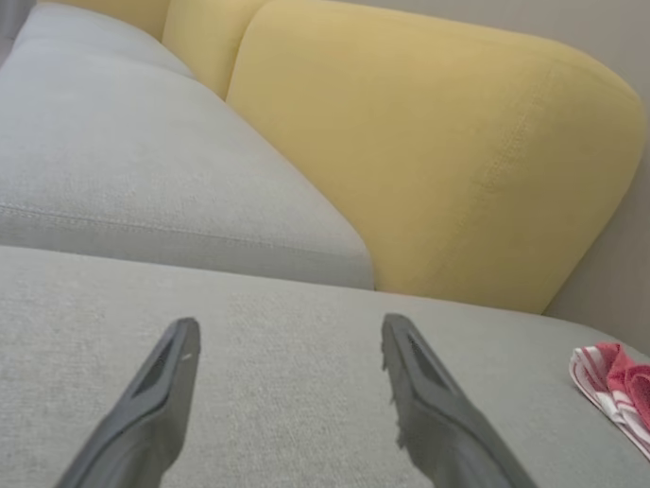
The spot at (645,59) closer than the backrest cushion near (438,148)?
nope
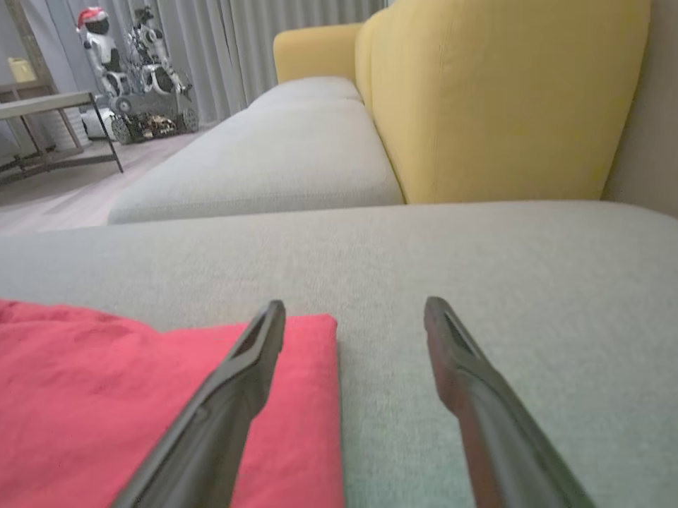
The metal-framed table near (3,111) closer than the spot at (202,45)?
yep
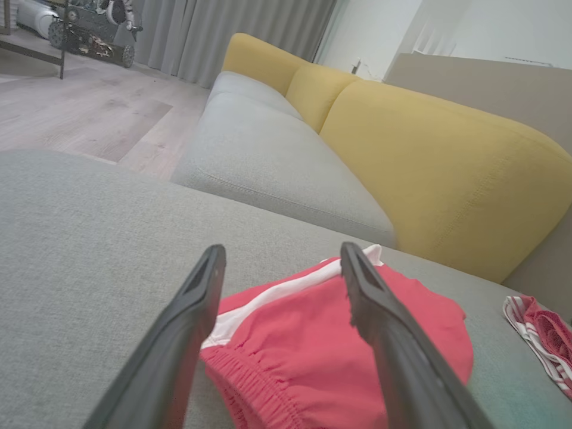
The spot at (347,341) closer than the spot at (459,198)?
yep
